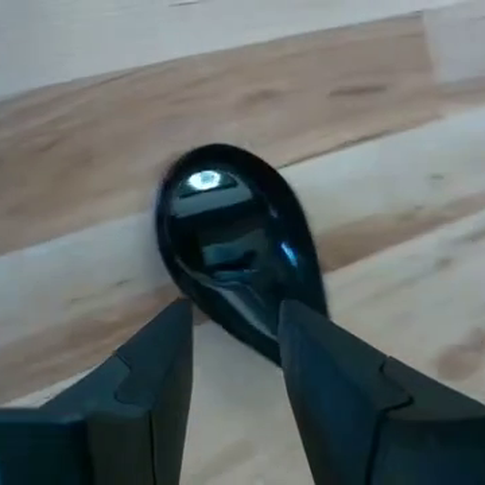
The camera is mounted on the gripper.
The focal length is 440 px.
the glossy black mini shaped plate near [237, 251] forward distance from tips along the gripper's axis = 38 mm.
